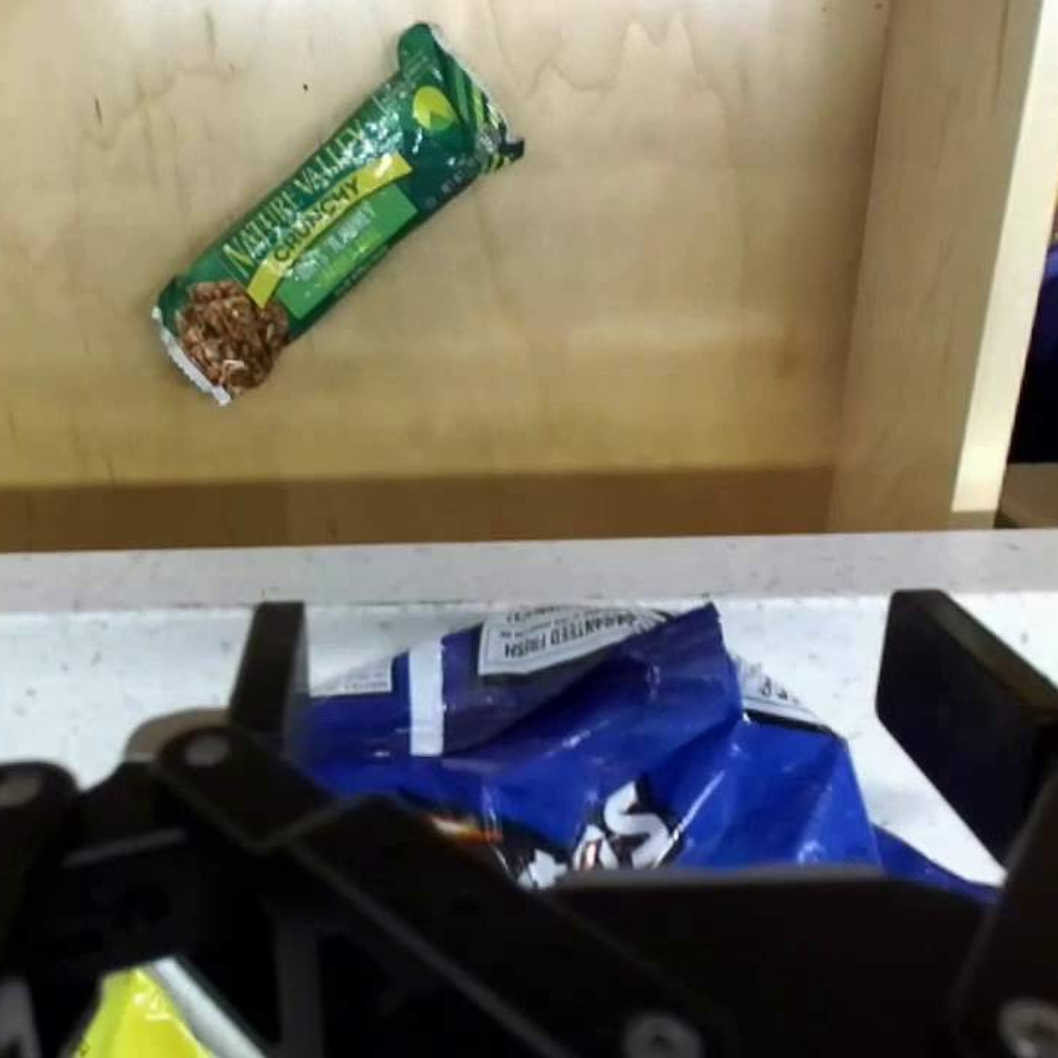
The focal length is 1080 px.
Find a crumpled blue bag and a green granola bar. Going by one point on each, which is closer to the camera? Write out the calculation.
Crumpled blue bag: at (591, 750), depth ≈ 22.1 cm
Green granola bar: at (341, 221), depth ≈ 35.0 cm
Compare the depths: 22.1 < 35.0
Closer to the camera: crumpled blue bag
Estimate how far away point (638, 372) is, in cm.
38.5
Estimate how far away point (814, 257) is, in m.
0.368
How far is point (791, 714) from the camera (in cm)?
24.8
